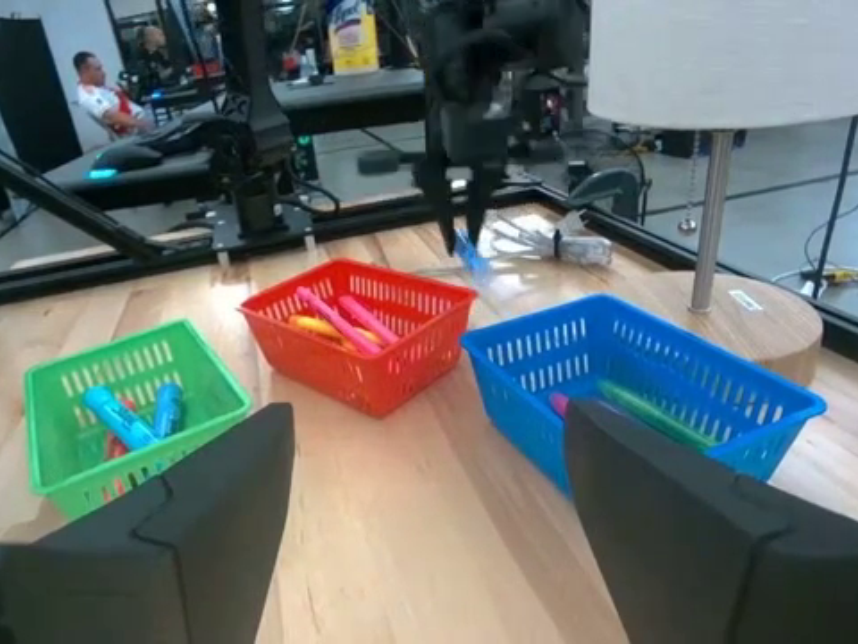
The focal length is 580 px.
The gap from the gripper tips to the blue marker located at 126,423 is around 30.1 centimetres.
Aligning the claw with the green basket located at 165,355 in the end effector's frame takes 16.8 centimetres left and 11.5 centimetres down.
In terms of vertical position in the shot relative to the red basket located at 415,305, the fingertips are further down.
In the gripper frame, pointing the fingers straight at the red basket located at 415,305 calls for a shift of 1.9 centimetres right and 8.9 centimetres down.
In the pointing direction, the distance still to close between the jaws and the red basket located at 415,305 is 33.8 centimetres.
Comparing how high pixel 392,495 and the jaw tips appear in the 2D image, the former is lower.
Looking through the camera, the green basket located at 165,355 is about 42.9 centimetres away.
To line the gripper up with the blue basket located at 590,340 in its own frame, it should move 13.2 centimetres right and 8.9 centimetres down.
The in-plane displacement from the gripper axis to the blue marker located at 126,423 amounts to 16.6 centimetres left and 12.6 centimetres down.
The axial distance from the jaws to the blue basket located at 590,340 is 26.3 centimetres.
